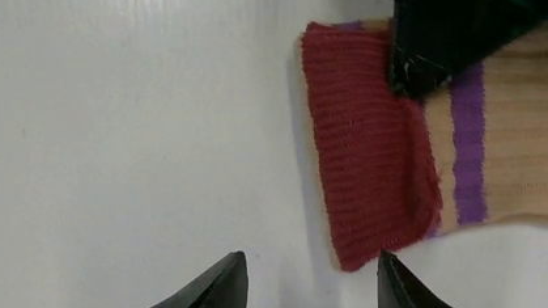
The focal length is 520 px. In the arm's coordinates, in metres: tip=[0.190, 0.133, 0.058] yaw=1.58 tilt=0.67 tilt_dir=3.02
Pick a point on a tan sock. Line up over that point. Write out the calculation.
Tan sock: at (527, 139)
Where the gripper would land: (302, 222)
Gap right in the image ≈ 0.081 m
Gap up in the image ≈ 0.032 m
Image right, in the arm's axes = (cos(yaw), sin(yaw)) = (cos(1.58), sin(1.58)) = (-0.009, 1.000)
Image up, in the arm's axes = (-sin(yaw), cos(yaw)) = (-1.000, -0.009)
Move = gap right · image right + gap up · image up = 0.081 · (-0.009, 1.000) + 0.032 · (-1.000, -0.009) = (-0.033, 0.081) m
Goal = tip + move = (0.190, 0.133) + (-0.033, 0.081) = (0.157, 0.214) m
Distance to move = √((-0.033)² + 0.081²) = 0.087 m
Lined up before moving (within 0.02 m)? 0.087 ≥ 0.02, so no
